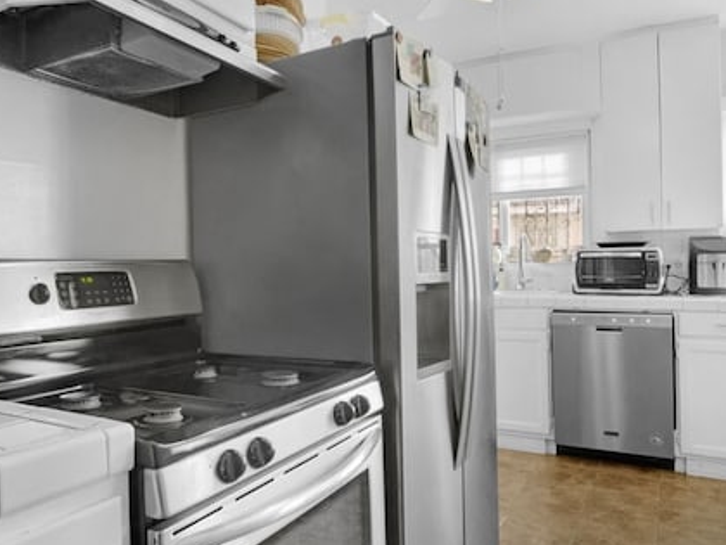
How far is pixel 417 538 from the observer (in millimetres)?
1613

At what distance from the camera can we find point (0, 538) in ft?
2.12

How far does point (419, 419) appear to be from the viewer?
165 centimetres

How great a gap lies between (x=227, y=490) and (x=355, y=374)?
0.52m

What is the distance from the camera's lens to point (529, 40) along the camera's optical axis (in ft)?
13.8

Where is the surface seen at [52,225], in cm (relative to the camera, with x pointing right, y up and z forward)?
(-75, 11, 144)

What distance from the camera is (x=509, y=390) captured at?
3.85 meters

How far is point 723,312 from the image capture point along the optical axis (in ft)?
11.3

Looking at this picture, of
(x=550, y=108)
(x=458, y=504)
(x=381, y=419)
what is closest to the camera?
(x=381, y=419)

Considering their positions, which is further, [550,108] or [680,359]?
[550,108]

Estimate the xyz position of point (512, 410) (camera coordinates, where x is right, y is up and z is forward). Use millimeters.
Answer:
(876, -824, 3848)

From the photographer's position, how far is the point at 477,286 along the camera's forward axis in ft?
6.17

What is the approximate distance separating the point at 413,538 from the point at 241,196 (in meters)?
1.03

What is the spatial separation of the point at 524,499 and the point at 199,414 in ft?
7.76

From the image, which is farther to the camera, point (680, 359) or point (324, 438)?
point (680, 359)

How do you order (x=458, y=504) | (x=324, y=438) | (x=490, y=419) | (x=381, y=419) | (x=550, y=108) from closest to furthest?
(x=324, y=438)
(x=381, y=419)
(x=458, y=504)
(x=490, y=419)
(x=550, y=108)

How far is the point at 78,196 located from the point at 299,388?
76 cm

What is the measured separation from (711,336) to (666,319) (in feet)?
0.71

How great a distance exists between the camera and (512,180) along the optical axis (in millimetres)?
4617

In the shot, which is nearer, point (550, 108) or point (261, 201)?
point (261, 201)

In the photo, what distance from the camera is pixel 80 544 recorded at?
74 centimetres

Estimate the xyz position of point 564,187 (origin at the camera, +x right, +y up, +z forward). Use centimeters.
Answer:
(135, 58, 444)

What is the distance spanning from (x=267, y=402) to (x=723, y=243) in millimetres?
3569
